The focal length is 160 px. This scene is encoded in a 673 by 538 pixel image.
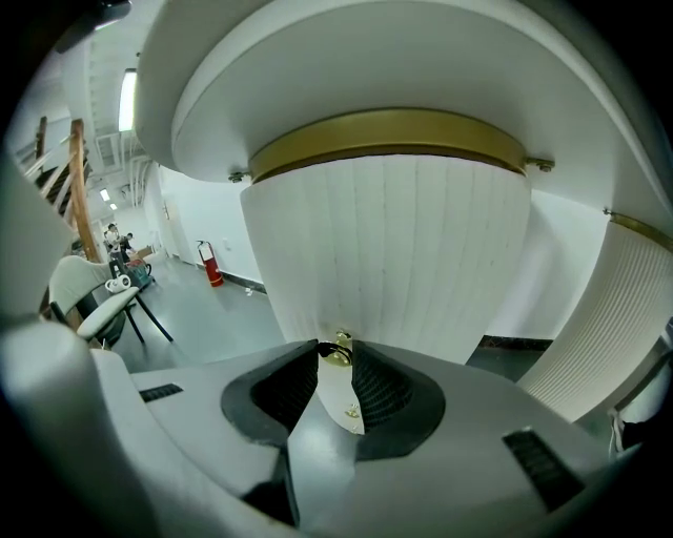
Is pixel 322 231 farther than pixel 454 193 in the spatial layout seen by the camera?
Yes

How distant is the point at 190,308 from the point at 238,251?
696mm

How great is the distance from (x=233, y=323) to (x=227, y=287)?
0.62 metres

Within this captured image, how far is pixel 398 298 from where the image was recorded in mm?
98

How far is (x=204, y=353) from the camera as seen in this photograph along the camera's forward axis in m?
0.69

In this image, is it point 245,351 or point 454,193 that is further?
point 245,351

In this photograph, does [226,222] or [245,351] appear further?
[226,222]

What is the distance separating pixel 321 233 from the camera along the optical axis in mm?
93

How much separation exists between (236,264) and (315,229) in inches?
58.71

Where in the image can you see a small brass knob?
(338,359)

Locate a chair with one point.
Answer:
[103, 308]

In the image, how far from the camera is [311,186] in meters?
0.08

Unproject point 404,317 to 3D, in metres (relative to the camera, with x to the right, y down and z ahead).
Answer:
(0.047, 0.036, 0.103)

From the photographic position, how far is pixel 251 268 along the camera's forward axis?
119.4 centimetres

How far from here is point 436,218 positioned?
0.07 metres

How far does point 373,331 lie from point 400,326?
2.0 cm

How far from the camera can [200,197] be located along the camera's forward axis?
115.5cm

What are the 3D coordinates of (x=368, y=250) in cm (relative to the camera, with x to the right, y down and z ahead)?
(1.9, -0.9, 9.0)

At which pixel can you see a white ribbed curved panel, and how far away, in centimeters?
(389, 252), 8.7 centimeters

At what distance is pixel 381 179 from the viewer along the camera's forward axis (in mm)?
70
